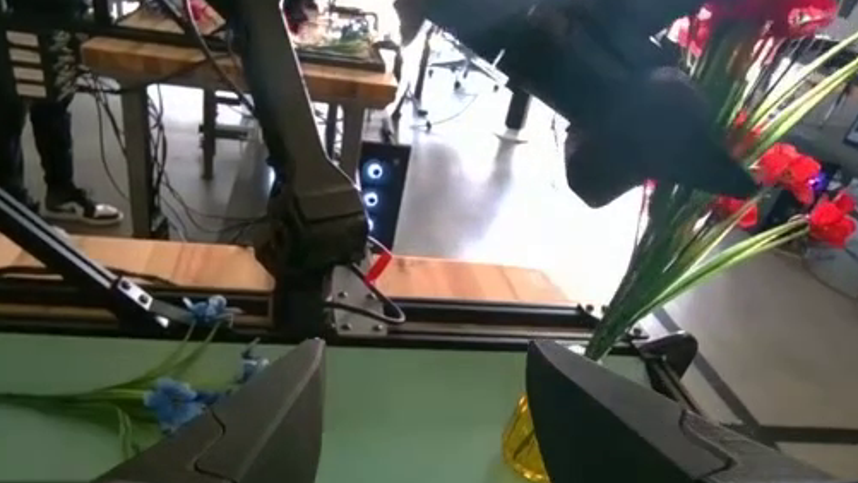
If you reflected this image in a mirror held along its bottom edge, would the reflection show the red flower at (x=829, y=221) to the right or left of the blue flower at (x=175, y=401)?
Answer:
right
If I push the blue flower at (x=175, y=401) from its left side, will it move away from the centre or toward the centre of the photo?
Answer:
toward the centre
To centre the red flower at (x=829, y=221), which direction would be productive to pan, right or left?
Answer:
right
